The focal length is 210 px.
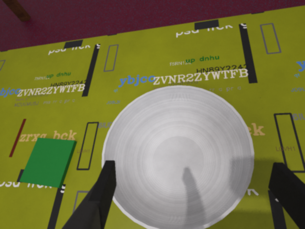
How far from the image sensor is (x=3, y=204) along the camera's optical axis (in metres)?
0.332

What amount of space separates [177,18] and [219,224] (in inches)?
71.80

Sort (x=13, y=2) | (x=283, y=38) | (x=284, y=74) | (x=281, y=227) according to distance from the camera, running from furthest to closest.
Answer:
(x=13, y=2)
(x=283, y=38)
(x=284, y=74)
(x=281, y=227)

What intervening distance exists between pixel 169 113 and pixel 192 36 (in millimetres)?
180

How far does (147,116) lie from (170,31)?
20.7 cm

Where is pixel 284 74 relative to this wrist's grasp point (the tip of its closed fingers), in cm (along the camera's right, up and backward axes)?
(17.8, 9.4, -20.4)

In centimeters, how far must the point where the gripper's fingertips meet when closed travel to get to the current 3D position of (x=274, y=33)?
35.1

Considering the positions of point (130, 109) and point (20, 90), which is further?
point (20, 90)

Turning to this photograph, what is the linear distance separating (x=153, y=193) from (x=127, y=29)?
184.3 centimetres

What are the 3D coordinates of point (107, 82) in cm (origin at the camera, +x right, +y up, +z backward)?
(-8.5, 6.0, -40.1)

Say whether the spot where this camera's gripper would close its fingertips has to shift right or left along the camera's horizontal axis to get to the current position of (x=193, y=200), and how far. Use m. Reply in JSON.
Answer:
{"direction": "right", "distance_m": 0.027}

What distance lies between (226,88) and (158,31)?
192 mm

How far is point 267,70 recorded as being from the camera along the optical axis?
33.4cm

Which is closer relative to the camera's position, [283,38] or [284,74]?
[284,74]

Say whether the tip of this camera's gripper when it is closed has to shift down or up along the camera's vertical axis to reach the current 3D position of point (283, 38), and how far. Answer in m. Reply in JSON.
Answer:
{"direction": "up", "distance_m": 0.159}

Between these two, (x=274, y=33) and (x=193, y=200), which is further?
(x=274, y=33)

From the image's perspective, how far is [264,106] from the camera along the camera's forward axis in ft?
1.008

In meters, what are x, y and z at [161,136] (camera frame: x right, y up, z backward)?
(0.013, -0.032, -0.318)

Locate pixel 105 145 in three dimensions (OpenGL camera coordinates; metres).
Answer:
(-0.060, -0.040, -0.274)

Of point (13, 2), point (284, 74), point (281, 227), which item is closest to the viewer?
point (281, 227)

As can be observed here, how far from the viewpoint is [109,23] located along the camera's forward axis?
2001mm

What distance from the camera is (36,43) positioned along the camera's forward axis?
2.118 m

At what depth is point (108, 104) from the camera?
376 mm

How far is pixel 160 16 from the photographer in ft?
6.150

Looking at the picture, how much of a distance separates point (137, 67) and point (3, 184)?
30.0 cm

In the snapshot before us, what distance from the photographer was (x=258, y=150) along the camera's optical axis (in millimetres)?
281

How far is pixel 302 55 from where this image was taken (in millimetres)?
332
